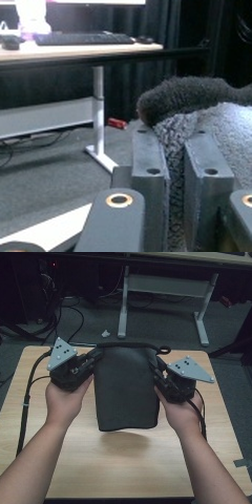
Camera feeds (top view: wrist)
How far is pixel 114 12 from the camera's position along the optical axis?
2109mm

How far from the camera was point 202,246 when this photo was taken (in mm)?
80

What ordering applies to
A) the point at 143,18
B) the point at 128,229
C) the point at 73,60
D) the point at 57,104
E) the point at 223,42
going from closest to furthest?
the point at 128,229, the point at 73,60, the point at 223,42, the point at 57,104, the point at 143,18

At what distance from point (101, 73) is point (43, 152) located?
0.608 metres

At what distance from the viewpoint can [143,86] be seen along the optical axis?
2403mm

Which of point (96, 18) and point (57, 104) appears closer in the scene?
point (57, 104)

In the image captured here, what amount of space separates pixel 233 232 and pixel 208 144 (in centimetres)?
3.4

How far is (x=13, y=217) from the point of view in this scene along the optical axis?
141.1 centimetres

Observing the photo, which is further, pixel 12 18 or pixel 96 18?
pixel 96 18

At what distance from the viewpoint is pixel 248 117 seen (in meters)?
0.150

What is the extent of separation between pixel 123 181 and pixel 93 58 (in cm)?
106.9

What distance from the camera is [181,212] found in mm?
96

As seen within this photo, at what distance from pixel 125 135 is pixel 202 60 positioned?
0.932m

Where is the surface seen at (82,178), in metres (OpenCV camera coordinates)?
(-0.230, 0.279, 1.703)

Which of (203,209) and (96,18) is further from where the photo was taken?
(96,18)

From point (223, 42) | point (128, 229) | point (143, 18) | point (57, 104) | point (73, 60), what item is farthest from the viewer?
point (143, 18)

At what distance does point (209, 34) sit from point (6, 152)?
132.3 cm

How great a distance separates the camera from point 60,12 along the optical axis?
1.702 m

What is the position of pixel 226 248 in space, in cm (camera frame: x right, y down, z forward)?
(2.4, 2.9, 7.5)

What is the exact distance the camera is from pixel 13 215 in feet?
4.653

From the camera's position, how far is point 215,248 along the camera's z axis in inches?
3.15

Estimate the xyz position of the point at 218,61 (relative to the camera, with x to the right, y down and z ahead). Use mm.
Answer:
(414, -287, 1424)
